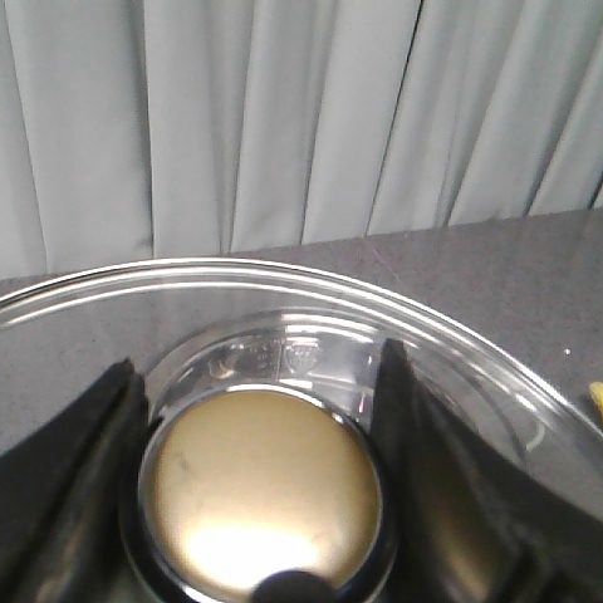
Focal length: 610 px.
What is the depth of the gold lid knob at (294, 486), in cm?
9.6
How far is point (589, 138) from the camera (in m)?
0.85
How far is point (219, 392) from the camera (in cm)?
11.0
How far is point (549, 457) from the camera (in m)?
0.17
